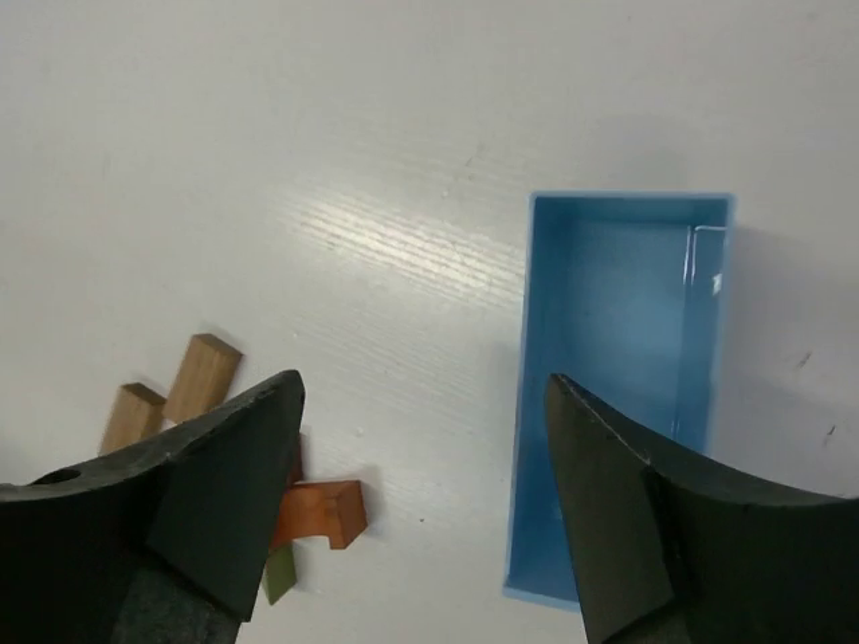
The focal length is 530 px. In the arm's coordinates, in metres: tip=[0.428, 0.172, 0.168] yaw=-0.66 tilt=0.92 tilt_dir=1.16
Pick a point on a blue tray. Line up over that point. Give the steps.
Blue tray: at (624, 289)
Spot straight below the gripper: (516, 354)
Gap right in the picture ≈ 0.056 m
Gap up in the picture ≈ 0.034 m
Picture right, in the arm's axes = (cos(yaw), sin(yaw)) = (cos(-0.66), sin(-0.66)) = (0.790, -0.613)
Picture up, in the arm's axes = (-sin(yaw), cos(yaw)) = (0.613, 0.790)
Move = gap right × picture right + gap up × picture up = 0.056 × (0.790, -0.613) + 0.034 × (0.613, 0.790) = (0.065, -0.007) m
Goal = tip + move = (0.428, 0.172) + (0.065, -0.007) = (0.493, 0.165) m
Distance to move = √(0.065² + (-0.007)²) = 0.065 m
Lined up before the move (within 0.02 m)? 0.065 ≥ 0.02, so no
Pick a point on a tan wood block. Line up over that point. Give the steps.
Tan wood block: at (210, 362)
Spot straight below the gripper: (516, 354)
Gap right in the picture ≈ -0.191 m
Gap up in the picture ≈ -0.008 m
Picture right, in the arm's axes = (cos(yaw), sin(yaw)) = (cos(-0.66), sin(-0.66)) = (0.790, -0.613)
Picture up, in the arm's axes = (-sin(yaw), cos(yaw)) = (0.613, 0.790)
Move = gap right × picture right + gap up × picture up = -0.191 × (0.790, -0.613) + (-0.008) × (0.613, 0.790) = (-0.156, 0.111) m
Goal = tip + move = (0.428, 0.172) + (-0.156, 0.111) = (0.272, 0.283) m
Distance to move = √((-0.156)² + 0.111²) = 0.191 m
Lined up before the move (within 0.02 m)? 0.191 ≥ 0.02, so no
